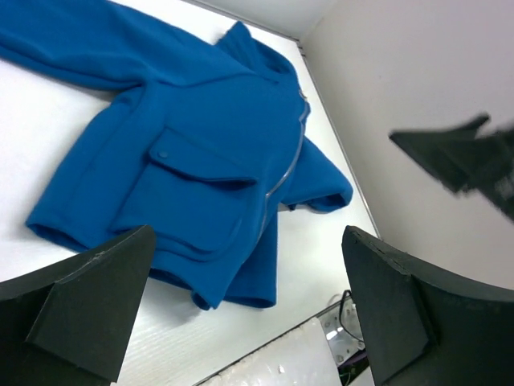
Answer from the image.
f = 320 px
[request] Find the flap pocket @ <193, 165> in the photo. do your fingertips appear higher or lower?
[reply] lower
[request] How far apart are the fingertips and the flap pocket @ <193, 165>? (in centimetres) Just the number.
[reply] 35.0
